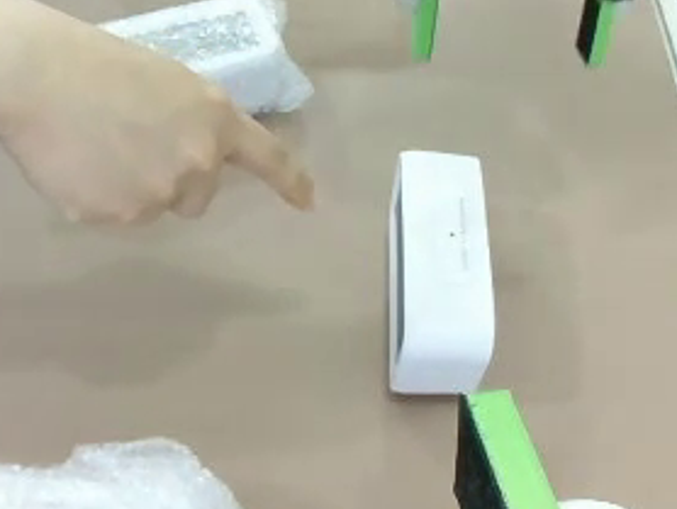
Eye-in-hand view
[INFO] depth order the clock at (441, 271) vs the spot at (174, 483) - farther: the clock at (441, 271)
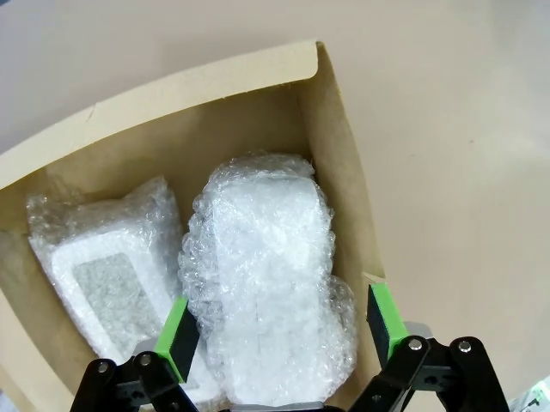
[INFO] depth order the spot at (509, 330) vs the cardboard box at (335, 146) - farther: the spot at (509, 330)
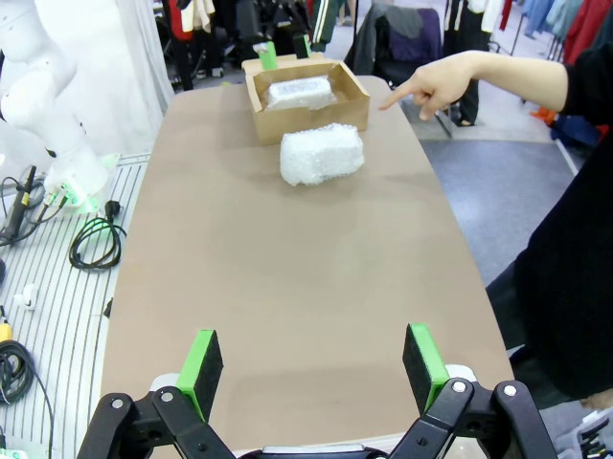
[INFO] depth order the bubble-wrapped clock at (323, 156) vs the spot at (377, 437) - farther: the bubble-wrapped clock at (323, 156)
